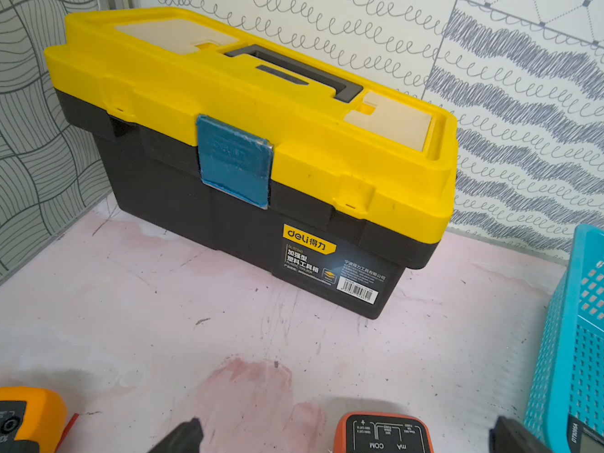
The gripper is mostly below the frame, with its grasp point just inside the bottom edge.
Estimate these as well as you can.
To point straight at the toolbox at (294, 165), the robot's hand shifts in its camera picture up.
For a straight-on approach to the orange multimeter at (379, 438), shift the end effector 0.024 metres to the right and 0.126 metres down.
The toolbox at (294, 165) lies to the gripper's left.
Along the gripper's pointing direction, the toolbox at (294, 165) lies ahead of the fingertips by 0.181 metres.
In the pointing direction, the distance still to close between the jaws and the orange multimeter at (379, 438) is 0.089 metres.
